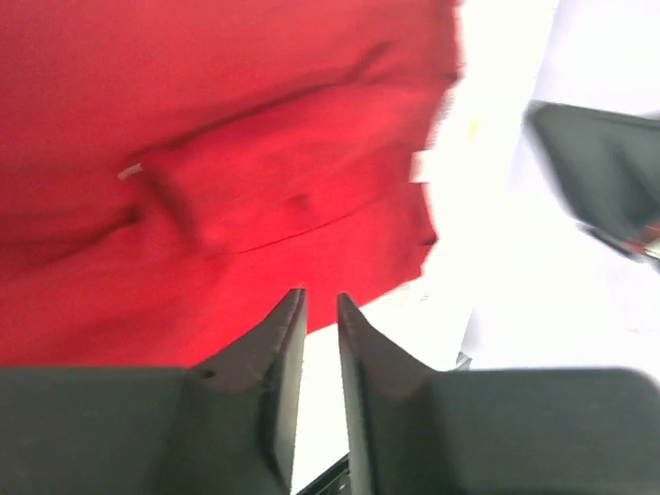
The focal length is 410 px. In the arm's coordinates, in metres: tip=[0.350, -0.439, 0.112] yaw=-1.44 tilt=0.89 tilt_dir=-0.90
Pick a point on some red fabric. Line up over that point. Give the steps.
Red fabric: pixel (271, 119)
Where the gripper would land: (200, 236)
Offset right in the picture ≈ 0.043 m
Offset up in the picture ≈ 0.052 m
Picture right, in the arm's axes = (cos(yaw), sin(yaw)) = (cos(-1.44), sin(-1.44)) = (0.130, -0.991)
Picture up, in the arm's axes = (-sin(yaw), cos(yaw)) = (0.991, 0.130)
Move = offset right × picture right + offset up × picture up = 0.043 × (0.130, -0.991) + 0.052 × (0.991, 0.130) = (0.057, -0.036) m
New position = tip + move = (0.350, -0.439) + (0.057, -0.036) = (0.407, -0.475) m
Length of the move = √(0.057² + (-0.036)²) = 0.067 m
Lined up before the move (within 0.02 m)? 0.067 ≥ 0.02, so no
